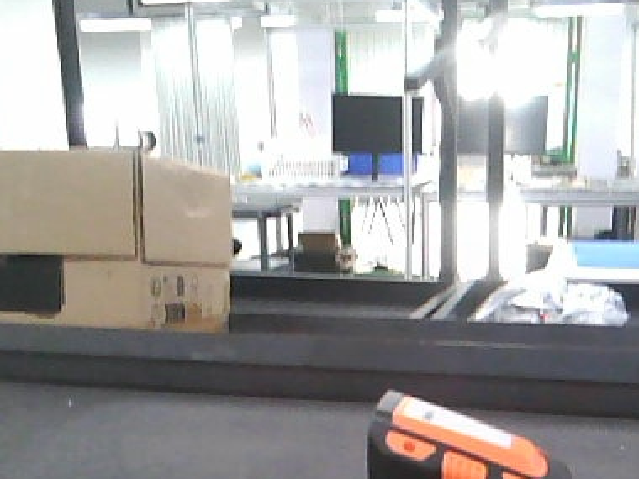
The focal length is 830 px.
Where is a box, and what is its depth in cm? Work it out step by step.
Position in the image: (83, 237)
Opposite edges: (51, 321), (57, 152)
Size in the image = √((57 - 51)² + (321 - 152)²) = 169 px
Real size ≈ 21.4 cm
Depth = focal length · real size / size in the image = 830 · 21.4 / 169 = 105.1 cm
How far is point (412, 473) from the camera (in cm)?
37.9
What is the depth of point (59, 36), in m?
2.134
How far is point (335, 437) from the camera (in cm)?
87.3
